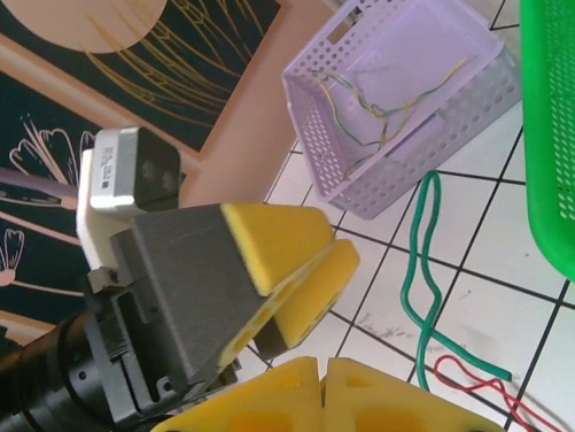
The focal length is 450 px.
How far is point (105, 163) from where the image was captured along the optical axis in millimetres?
216

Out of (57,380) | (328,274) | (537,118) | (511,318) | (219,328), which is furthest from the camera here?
(511,318)

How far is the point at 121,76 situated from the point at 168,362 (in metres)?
0.649

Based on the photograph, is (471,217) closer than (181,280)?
No

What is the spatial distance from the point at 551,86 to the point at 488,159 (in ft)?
0.415

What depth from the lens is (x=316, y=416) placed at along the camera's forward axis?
0.067 m

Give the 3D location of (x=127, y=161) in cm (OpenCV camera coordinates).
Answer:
(-7.4, -2.5, 21.5)

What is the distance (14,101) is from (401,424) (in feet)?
2.367

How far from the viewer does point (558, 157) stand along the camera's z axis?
1.065 feet

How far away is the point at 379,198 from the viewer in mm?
534

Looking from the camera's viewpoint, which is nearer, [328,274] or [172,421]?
[172,421]

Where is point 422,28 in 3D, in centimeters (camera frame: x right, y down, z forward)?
(19.9, -27.5, 65.1)

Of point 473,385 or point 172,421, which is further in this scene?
point 473,385

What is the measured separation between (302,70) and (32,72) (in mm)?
393

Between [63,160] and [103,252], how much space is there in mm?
556

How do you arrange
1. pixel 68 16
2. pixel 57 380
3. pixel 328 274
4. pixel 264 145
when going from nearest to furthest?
pixel 57 380
pixel 328 274
pixel 68 16
pixel 264 145

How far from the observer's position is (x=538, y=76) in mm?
352

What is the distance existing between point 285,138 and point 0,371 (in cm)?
67.7

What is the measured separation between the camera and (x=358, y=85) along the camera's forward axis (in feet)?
2.329

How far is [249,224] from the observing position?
151 mm

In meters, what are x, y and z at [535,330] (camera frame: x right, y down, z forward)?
(0.205, 0.095, 0.362)

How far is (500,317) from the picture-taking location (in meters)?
0.388

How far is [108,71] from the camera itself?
69.7cm
